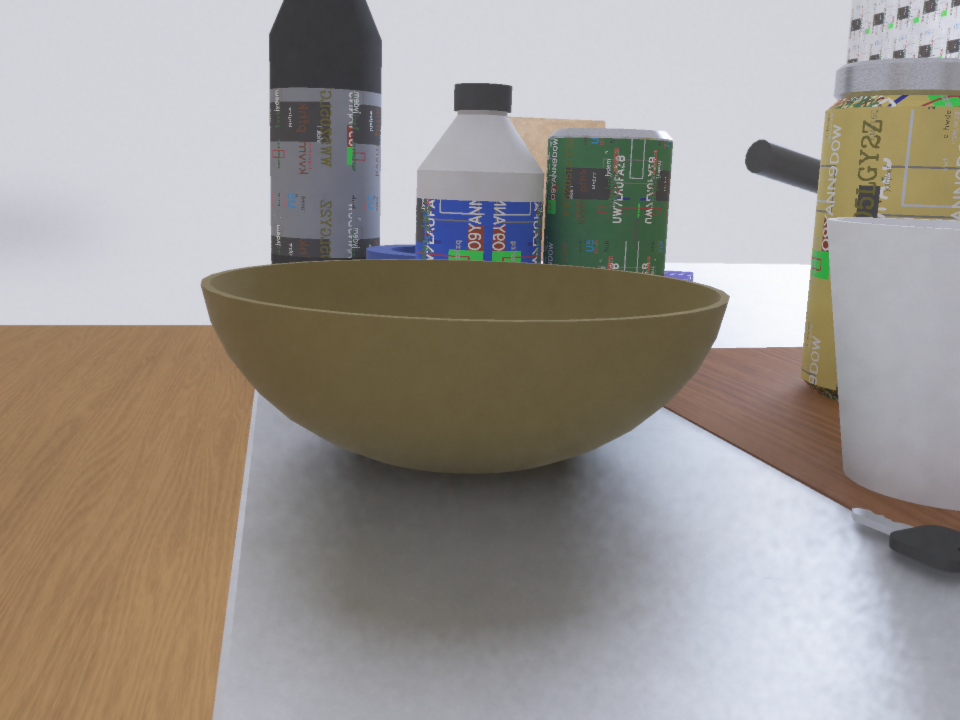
distance from camera to the spot at column 228, row 566 = 74.7 inches
larger camera distance the spot at column 262, row 340 or the spot at column 597, row 124 = the spot at column 597, row 124
less depth (the spot at column 843, row 633 vs the spot at column 499, row 448) = the spot at column 843, row 633
further back: the spot at column 102, row 349 or the bowl at pixel column 463, row 366 = the spot at column 102, row 349
the spot at column 465, row 654 observed depth = 8.0 inches
